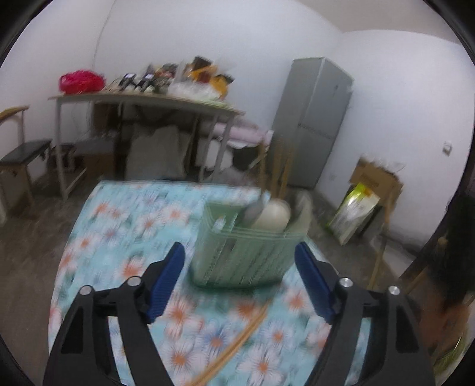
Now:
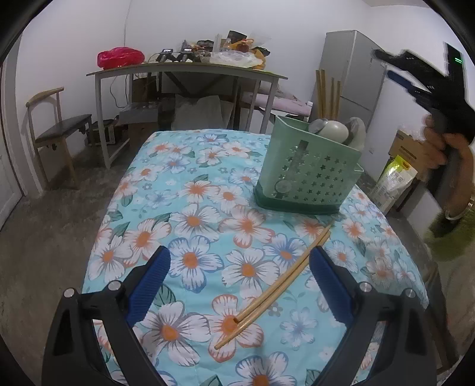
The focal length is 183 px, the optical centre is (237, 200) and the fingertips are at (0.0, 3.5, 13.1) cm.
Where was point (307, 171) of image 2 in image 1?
[237, 263]
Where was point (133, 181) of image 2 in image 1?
[74, 253]
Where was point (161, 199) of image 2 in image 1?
[98, 281]
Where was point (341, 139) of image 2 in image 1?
[280, 227]
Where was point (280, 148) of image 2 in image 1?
[204, 245]
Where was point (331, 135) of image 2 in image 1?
[267, 225]
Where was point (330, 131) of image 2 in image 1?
[267, 219]
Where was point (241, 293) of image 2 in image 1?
[174, 378]
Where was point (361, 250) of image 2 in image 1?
[302, 322]
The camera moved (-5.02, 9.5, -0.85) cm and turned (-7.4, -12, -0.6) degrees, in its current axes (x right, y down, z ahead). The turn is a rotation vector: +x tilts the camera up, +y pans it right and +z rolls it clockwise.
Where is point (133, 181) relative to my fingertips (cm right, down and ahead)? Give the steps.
Match in image 1: (74, 253)
Lens distortion: too large to triangulate
Estimated depth: about 28.8 cm
Right of the camera: about -18.6 cm
Down from the camera: about -3.4 cm
Offset = (right, down, depth) - fingertips = (-18.6, -3.4, 28.8) - (0.0, 3.5, 13.1) = (-18.6, -6.9, 15.7) cm
Between the fingers? no
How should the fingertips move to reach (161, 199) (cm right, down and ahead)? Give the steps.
Match in image 1: (98, 281)
Lens distortion: too large to triangulate
Estimated depth: about 26.2 cm
Right of the camera: about -11.5 cm
Down from the camera: about -0.2 cm
Offset = (right, down, depth) - fingertips = (-11.5, -0.2, 26.2) - (0.0, 3.5, 13.1) = (-11.5, -3.7, 13.1) cm
Between the fingers? no
